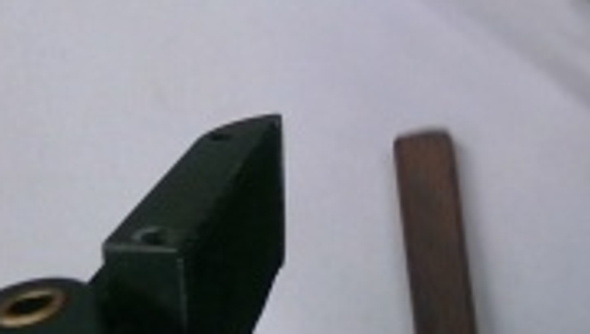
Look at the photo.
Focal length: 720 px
[request] Depth of the spot at 411,21 from the viewer?
[A] 219 mm
[B] 841 mm
[C] 112 mm
[D] 429 mm
[reply] A
[request] Report the depth value at the spot at 116,312.
[A] 107 mm
[B] 156 mm
[C] 73 mm
[D] 227 mm
[reply] C
[request] how far apart the spot at 96,185 and the spot at 296,1
[A] 22 mm
[B] 83 mm
[C] 162 mm
[D] 43 mm
[reply] B
[request] Is it the case that the spot at 296,1 lies farther from the camera than the spot at 303,247?
[A] Yes
[B] No
[reply] A
